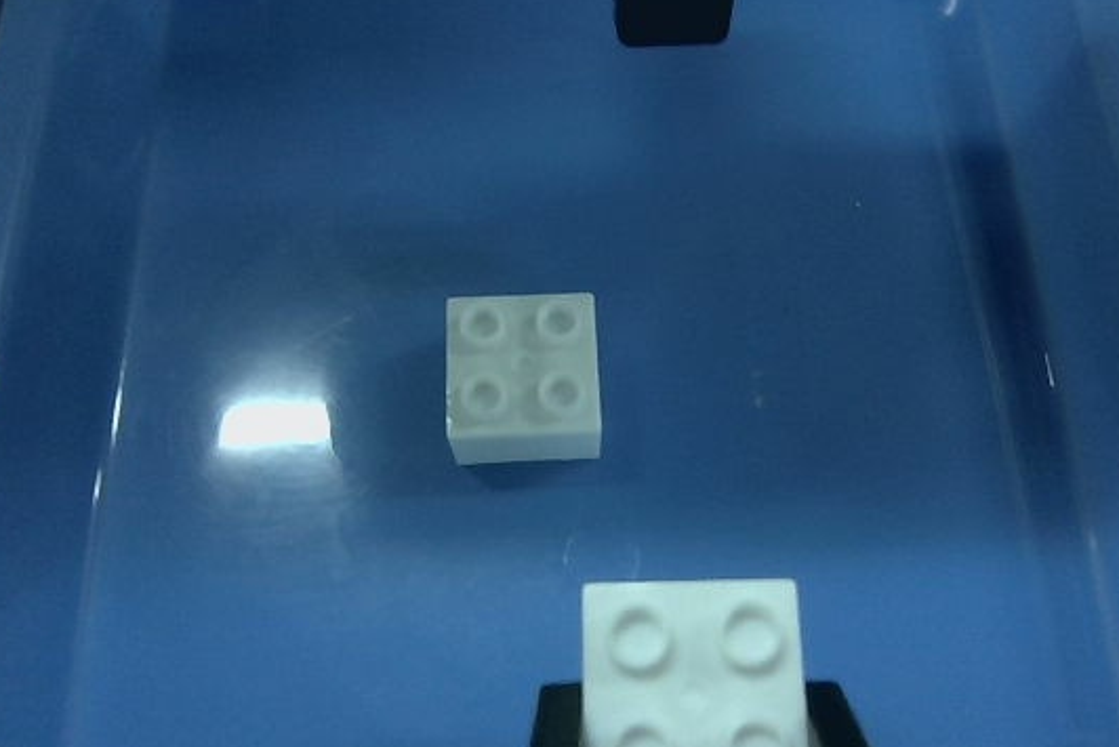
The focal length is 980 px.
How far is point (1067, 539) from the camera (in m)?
0.22
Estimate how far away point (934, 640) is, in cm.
20.8
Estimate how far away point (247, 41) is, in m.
0.26
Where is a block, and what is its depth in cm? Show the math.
Pixel: (693, 663)
Endpoints: (584, 699), (804, 695)
Apparent size = sqrt((804 - 584)^2 + (699 - 695)^2) = 220 px
Physical size ≈ 3.1 cm
Distance from the camera = focal length * physical size / apparent size = 980 * 3.1 / 220 = 13.8 cm
